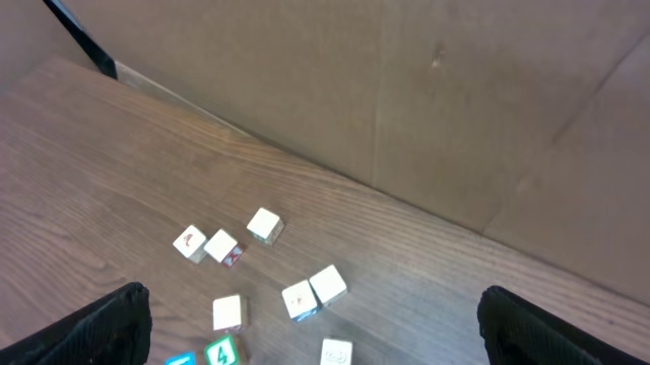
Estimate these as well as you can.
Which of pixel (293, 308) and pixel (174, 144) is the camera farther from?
pixel (174, 144)
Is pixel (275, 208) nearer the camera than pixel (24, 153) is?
yep
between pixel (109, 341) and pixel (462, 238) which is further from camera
pixel (462, 238)
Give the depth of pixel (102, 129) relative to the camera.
approx. 56.3cm
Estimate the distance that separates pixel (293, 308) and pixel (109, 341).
approx. 28.9cm
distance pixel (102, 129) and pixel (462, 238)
approx. 59.5cm
